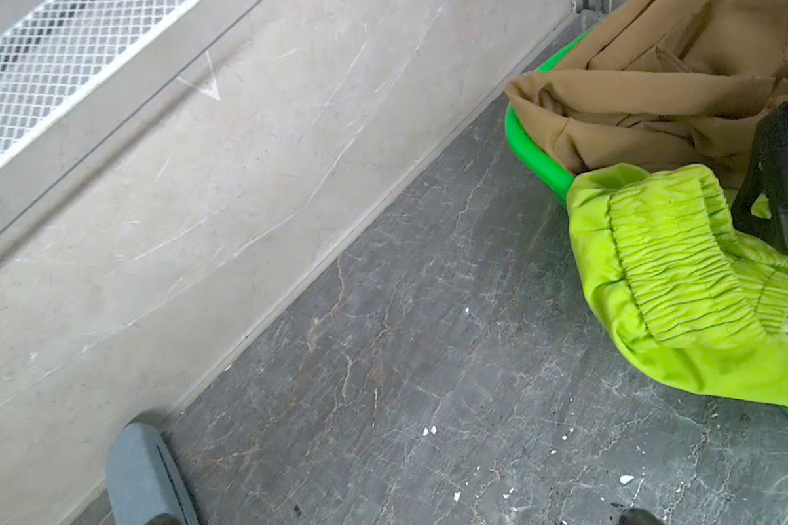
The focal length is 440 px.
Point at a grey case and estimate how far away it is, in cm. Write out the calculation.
Position in the image: (141, 472)
Edge pixels: (112, 513), (188, 490)
Apparent size = sqrt((188 - 112)^2 + (513 - 490)^2) = 79 px
Actual size ≈ 7.4 cm
Distance = focal length * actual size / apparent size = 440 * 7.4 / 79 = 41.2 cm
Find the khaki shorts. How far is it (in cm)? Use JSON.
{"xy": [676, 58], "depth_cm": 35.2}
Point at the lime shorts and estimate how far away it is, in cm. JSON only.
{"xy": [676, 273], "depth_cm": 23.6}
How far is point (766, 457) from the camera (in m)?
0.291
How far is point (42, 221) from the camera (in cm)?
32.9
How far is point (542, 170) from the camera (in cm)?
33.4
